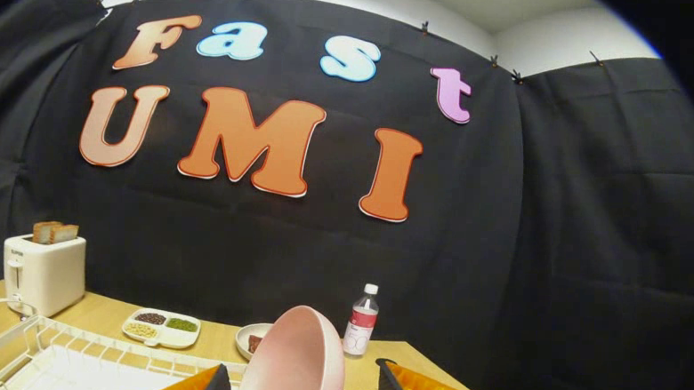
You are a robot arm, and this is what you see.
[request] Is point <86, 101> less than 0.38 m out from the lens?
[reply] No.
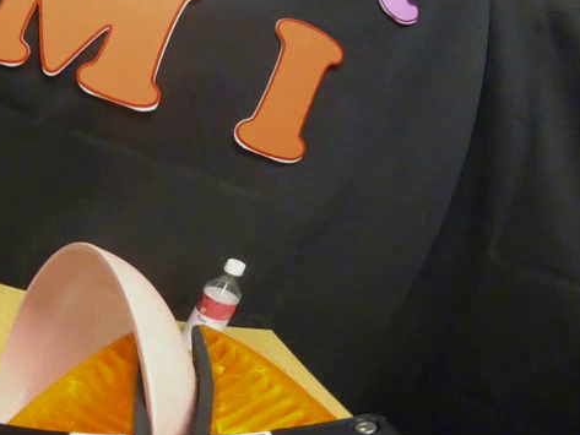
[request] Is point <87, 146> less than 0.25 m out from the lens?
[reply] No.
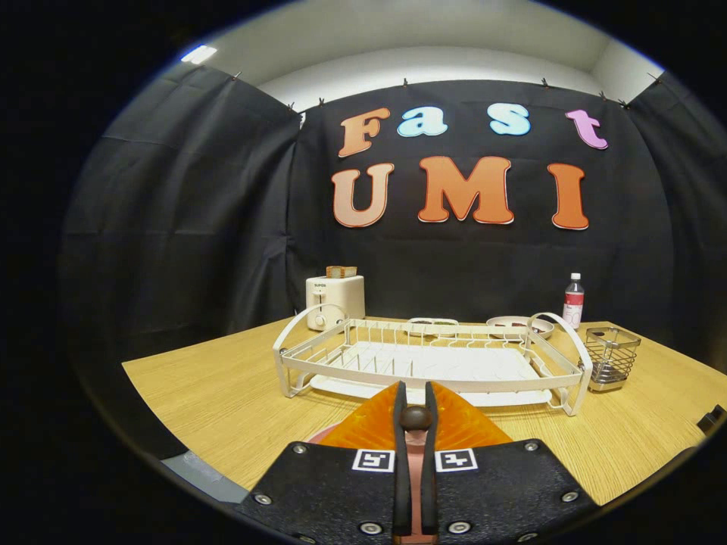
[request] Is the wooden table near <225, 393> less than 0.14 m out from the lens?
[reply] No.
